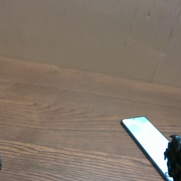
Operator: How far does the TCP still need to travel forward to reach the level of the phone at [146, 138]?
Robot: 7.8in
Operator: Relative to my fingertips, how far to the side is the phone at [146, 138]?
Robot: Right 5.7in
